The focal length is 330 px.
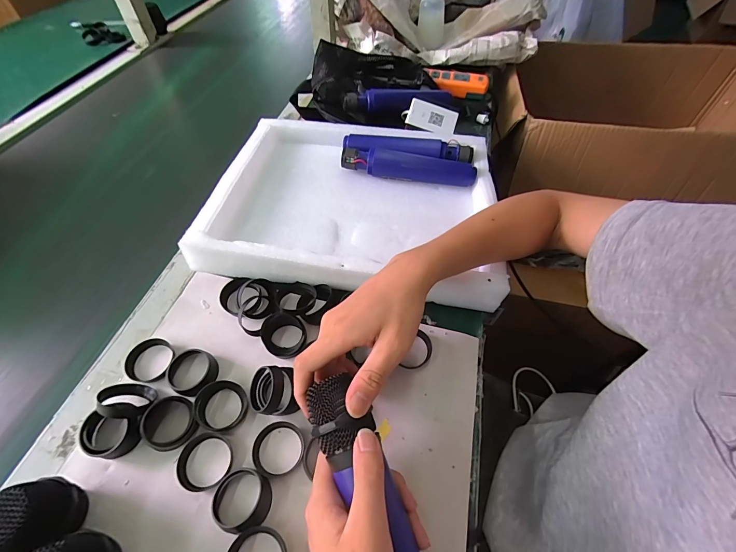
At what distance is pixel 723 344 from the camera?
225 mm

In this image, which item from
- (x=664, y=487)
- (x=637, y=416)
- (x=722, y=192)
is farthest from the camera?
(x=722, y=192)

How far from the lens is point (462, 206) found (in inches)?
18.16

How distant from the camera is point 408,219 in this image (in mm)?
435

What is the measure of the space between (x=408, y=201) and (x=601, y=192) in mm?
526

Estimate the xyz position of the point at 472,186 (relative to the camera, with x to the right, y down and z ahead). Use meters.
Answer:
(0.149, -0.128, 0.467)

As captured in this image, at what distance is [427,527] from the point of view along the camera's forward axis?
10.35 inches

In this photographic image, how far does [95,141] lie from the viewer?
2.075 feet

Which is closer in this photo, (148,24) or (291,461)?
(291,461)

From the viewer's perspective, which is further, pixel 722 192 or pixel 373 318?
pixel 722 192

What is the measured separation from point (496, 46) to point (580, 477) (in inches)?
29.87

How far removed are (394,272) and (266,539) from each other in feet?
0.766

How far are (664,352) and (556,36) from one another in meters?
1.042

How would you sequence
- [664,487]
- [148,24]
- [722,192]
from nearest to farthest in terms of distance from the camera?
[664,487] < [722,192] < [148,24]

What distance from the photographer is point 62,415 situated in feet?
1.007

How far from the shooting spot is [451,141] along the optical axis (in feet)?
1.600

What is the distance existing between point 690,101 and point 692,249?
0.977m

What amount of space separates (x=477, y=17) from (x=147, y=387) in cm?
96.3

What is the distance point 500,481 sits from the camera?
14.81 inches

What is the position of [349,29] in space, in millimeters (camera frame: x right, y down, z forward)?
(-40, -529, 704)

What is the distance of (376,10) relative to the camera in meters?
0.723

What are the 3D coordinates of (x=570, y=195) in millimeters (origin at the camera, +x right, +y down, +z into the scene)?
(232, -92, 376)

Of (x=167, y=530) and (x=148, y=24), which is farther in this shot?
(x=148, y=24)
